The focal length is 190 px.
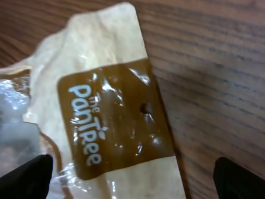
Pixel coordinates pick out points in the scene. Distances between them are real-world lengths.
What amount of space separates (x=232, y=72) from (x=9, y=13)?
209mm

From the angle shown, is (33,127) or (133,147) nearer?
(133,147)

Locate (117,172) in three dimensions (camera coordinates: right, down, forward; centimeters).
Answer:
(-1.0, 4.9, 13.0)

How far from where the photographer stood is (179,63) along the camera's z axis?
0.439 feet

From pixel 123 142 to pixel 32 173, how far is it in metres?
0.062

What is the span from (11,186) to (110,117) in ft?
0.236

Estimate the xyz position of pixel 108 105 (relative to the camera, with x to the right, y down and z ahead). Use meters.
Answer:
(-0.016, 0.004, 0.131)

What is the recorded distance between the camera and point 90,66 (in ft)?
0.438

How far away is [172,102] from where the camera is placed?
13.5 cm

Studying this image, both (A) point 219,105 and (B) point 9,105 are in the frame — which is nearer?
(A) point 219,105

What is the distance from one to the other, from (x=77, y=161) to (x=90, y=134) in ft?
0.067

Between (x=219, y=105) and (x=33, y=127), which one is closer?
(x=219, y=105)

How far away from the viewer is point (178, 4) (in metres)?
0.135

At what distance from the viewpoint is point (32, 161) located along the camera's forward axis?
0.083m

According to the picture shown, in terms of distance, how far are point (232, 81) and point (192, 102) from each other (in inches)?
1.14

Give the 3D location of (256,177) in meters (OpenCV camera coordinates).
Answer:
(0.046, 0.029, 0.070)

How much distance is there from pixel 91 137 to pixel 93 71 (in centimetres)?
4.5

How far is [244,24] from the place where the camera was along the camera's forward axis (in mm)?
121

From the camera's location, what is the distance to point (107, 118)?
13.1cm

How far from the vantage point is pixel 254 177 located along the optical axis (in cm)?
6.9

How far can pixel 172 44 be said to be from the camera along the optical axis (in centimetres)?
13.6
